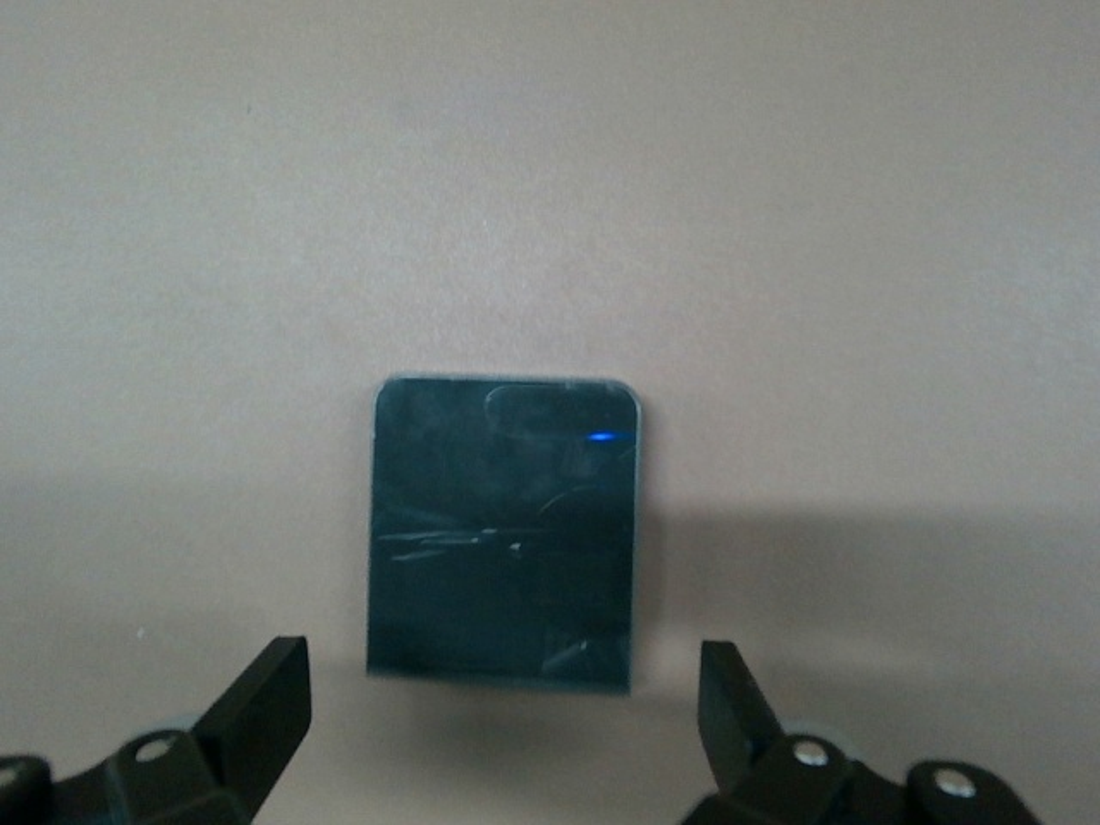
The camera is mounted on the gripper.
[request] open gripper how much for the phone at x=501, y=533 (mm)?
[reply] About 73 mm across.
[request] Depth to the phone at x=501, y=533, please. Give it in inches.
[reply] The camera is 7.1 in from the phone at x=501, y=533.
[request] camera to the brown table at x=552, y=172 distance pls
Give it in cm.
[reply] 19.4 cm, roughly.
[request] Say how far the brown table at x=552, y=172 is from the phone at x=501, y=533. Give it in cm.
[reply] Roughly 10.5 cm.
